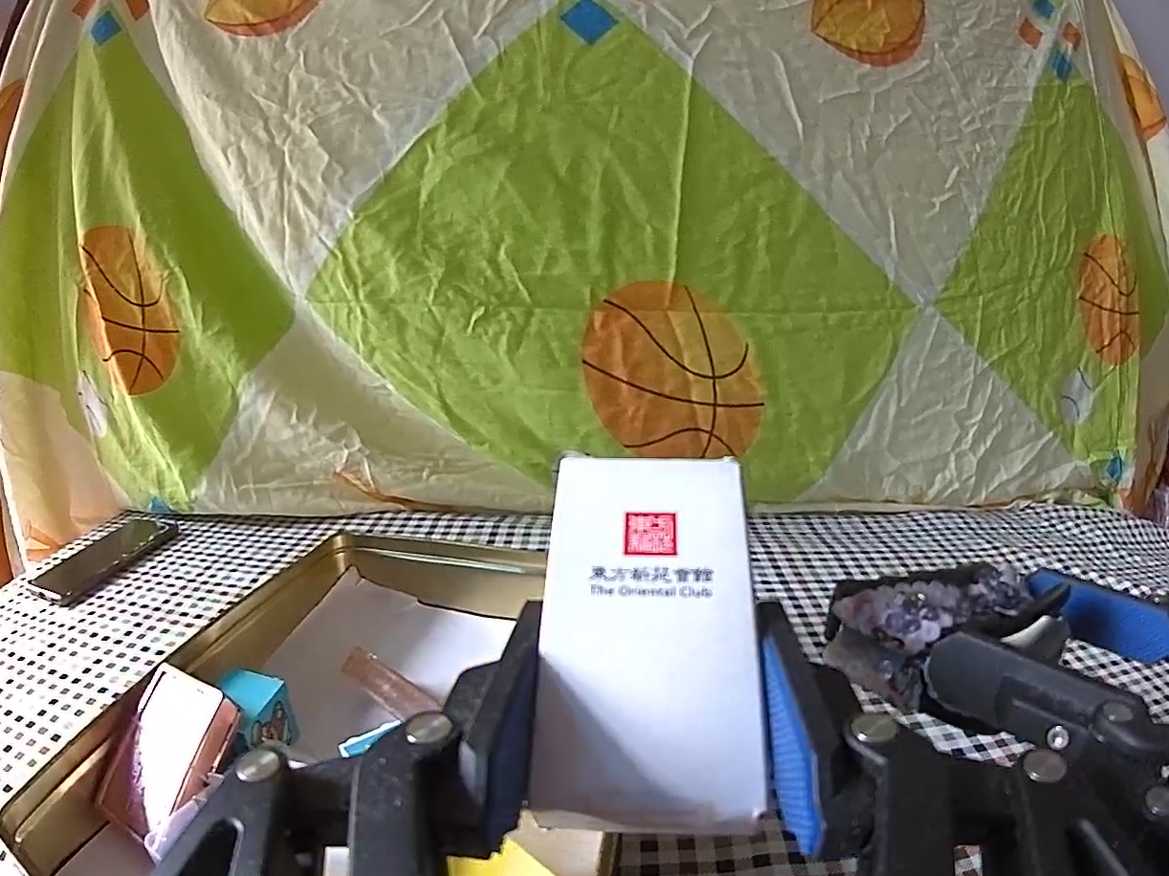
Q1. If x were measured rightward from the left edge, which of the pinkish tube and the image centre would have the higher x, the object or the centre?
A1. the centre

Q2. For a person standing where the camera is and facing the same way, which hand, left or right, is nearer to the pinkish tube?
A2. left

